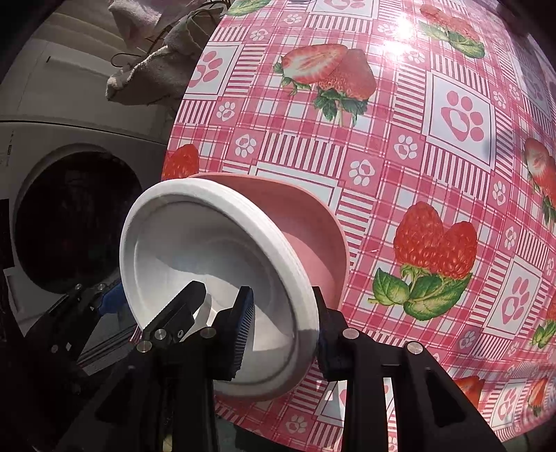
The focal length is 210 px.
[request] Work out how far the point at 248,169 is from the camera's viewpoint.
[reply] Around 17.3 centimeters
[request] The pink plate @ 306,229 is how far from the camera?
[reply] Around 15.3 centimeters
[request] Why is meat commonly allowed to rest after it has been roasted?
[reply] Resting allows the juices to redistribute, so that less liquid is lost when the meat is carved.
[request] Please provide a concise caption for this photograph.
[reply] A black gripper holds a white bowl above a pink dish on a patterned tablecloth.
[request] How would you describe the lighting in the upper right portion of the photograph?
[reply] Bright, with a glossy glare.
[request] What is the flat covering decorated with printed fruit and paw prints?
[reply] It is a tablecloth.
